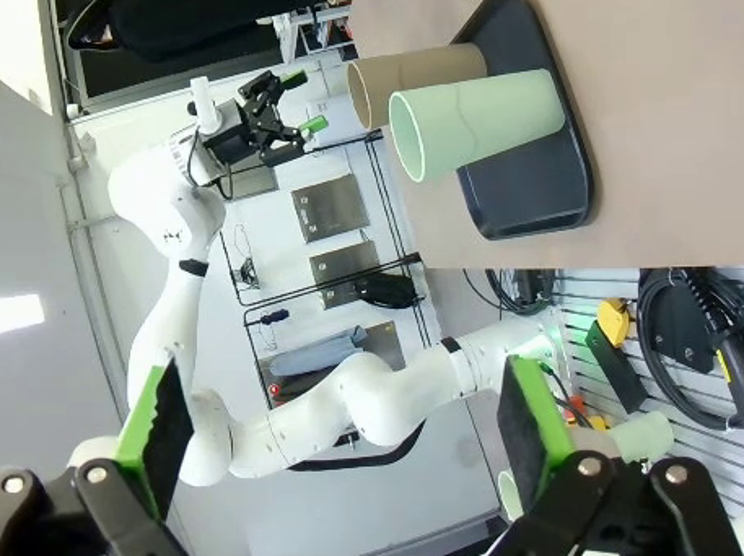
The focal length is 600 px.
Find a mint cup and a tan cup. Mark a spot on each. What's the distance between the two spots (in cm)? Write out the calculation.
Mint cup: pixel (448, 127), depth ≈ 51.1 cm
Tan cup: pixel (376, 78), depth ≈ 65.4 cm
Offset in the image plane ≈ 9.0 cm
Depth offset = 65.4 − 51.1 = 14.3 cm
Total distance = √(offset in the image plane² + depth offset²) = √(9.0² + 14.3²) = 16.9 cm
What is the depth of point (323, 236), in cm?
424.4
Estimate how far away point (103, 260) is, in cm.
415.8
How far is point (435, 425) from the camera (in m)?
4.179
